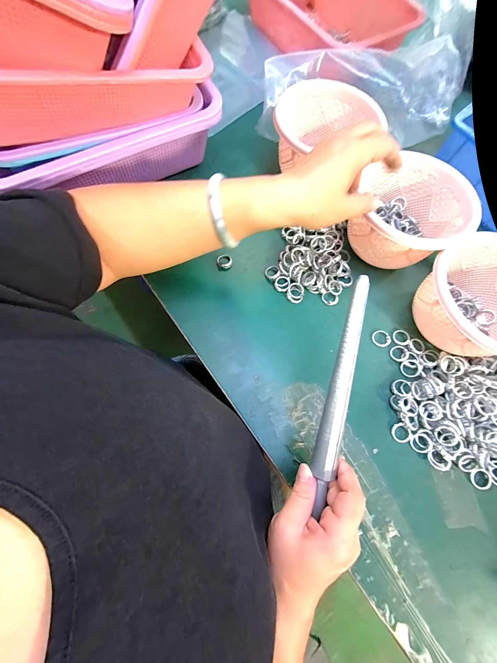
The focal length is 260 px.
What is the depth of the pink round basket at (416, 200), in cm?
34.6
